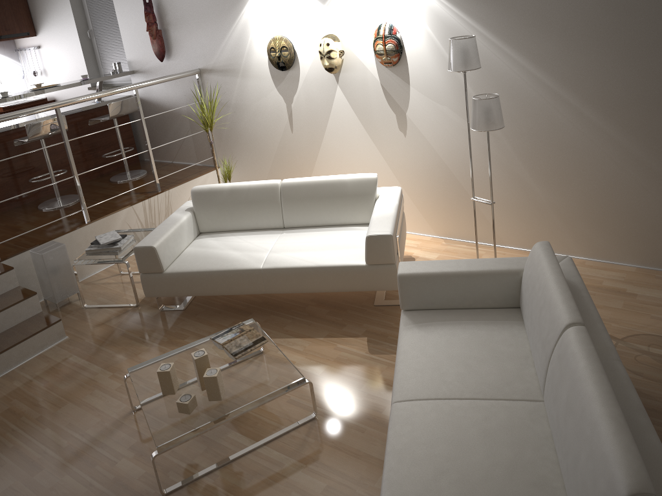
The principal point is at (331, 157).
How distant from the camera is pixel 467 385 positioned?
2.34m

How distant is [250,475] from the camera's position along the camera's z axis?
2.55 meters

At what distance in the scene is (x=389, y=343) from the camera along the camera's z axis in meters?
3.36

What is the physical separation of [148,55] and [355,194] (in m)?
3.26

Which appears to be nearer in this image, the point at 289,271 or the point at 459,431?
the point at 459,431

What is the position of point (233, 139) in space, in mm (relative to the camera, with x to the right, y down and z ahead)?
(-987, -180, 5745)

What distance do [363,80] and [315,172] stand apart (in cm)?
106

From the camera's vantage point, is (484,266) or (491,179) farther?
(491,179)

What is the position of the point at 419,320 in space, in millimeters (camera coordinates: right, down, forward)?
(445, 824, 2856)

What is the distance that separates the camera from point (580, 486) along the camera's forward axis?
165 cm

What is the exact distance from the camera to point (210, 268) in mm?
3791

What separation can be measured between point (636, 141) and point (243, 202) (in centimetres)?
273

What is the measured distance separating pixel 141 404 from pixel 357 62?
9.64 ft

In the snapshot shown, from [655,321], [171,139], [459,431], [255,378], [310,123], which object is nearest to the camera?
[459,431]

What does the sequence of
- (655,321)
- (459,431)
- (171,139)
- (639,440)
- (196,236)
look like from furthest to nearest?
1. (171,139)
2. (196,236)
3. (655,321)
4. (459,431)
5. (639,440)

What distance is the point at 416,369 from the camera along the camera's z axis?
8.17 ft

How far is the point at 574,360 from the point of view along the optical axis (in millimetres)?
1927

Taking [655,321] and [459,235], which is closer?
[655,321]

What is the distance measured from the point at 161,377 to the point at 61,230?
2.46 meters

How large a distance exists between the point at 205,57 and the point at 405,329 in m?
3.72

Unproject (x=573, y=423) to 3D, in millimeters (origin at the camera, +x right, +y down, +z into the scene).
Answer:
(765, 839, 1784)

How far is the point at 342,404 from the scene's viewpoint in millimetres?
2914

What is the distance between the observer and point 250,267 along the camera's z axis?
3.73 metres
